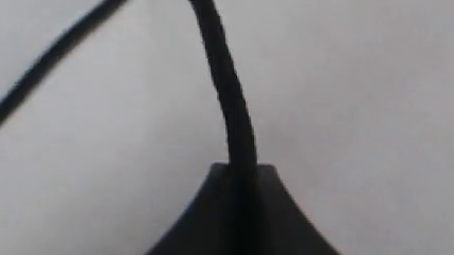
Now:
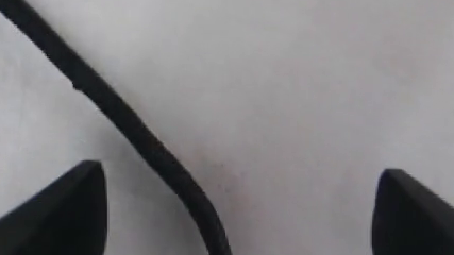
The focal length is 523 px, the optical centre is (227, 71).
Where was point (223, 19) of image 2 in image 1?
[395, 142]
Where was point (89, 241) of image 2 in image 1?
on the gripper
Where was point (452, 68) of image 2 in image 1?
out of view
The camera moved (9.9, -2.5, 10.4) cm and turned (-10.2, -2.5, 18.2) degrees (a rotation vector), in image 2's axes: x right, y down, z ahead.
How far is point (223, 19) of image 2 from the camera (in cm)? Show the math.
In image 1: (395, 142)
Lens distortion: small
Corrected for the turn = (395, 142) rotated by (10.2, 2.5, -18.2) degrees = (420, -10)
Disparity in x = 420 - 223 = 197 px
Pixels from centre = 420 - 227 = 193 px
Depth = (focal length * move right - pixels from centre * move ahead) / disparity = (523 * 9.9 - 193 * 10.4) / 197 = (5177.7 - 2007.2) / 197 = 3170.5 / 197 = 16.1 cm
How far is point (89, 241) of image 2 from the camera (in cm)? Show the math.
In image 1: it moves with the camera, so can't triangulate
Estimated depth ≈ 10.8 cm
